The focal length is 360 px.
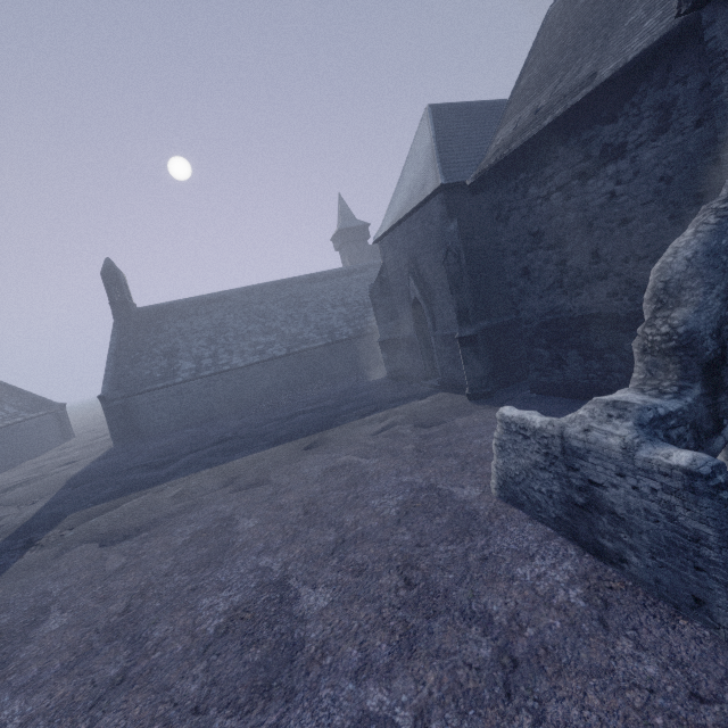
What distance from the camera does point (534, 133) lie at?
28.7ft

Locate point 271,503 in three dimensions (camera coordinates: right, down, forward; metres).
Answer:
(-2.20, 3.30, 8.62)

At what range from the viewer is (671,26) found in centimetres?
589

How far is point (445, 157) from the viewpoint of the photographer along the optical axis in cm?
1402

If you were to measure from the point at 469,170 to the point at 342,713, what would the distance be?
50.3 ft

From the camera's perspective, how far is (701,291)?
4199 mm

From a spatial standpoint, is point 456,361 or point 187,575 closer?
point 187,575

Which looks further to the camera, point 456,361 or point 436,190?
point 456,361

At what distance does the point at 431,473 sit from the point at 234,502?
16.5ft

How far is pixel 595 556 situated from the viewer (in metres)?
4.60

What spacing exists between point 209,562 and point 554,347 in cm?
1018

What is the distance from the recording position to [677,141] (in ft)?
22.0

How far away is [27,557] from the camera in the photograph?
9008mm

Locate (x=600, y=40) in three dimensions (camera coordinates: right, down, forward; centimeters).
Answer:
(509, -697, 784)

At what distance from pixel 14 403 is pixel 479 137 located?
3766cm

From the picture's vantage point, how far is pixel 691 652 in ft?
10.7

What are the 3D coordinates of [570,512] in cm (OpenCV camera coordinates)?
(274, 197, 483)

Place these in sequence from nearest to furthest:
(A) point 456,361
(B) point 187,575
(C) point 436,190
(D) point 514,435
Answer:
(D) point 514,435 < (B) point 187,575 < (C) point 436,190 < (A) point 456,361

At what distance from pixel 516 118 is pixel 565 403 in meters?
8.10

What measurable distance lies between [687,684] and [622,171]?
862 centimetres

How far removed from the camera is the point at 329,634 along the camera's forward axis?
14.6 feet

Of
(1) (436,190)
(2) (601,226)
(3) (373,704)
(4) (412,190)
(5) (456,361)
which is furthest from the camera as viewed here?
(4) (412,190)
